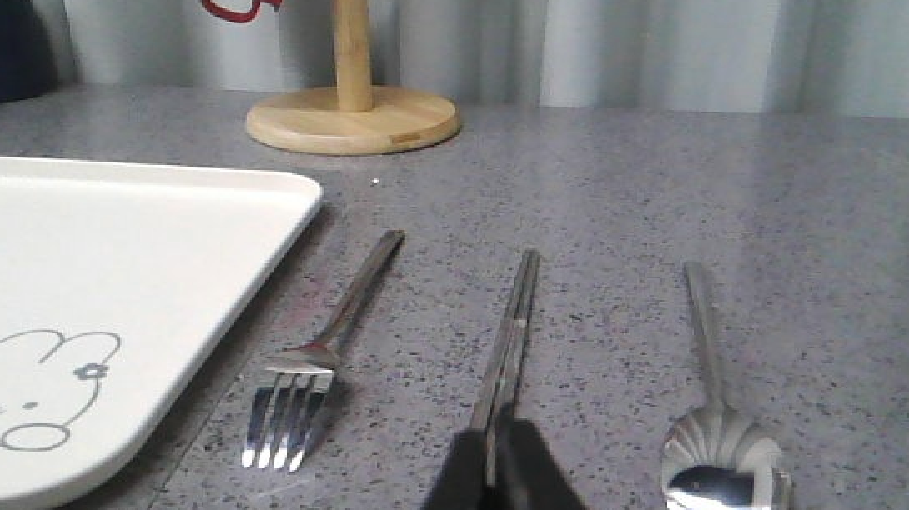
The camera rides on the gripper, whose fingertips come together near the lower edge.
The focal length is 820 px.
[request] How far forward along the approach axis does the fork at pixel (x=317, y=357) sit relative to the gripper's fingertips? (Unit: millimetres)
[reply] 167 mm.
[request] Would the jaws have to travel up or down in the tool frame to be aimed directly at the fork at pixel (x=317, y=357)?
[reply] Down.
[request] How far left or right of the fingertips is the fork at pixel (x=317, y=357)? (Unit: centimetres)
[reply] Left by 6.3 cm.
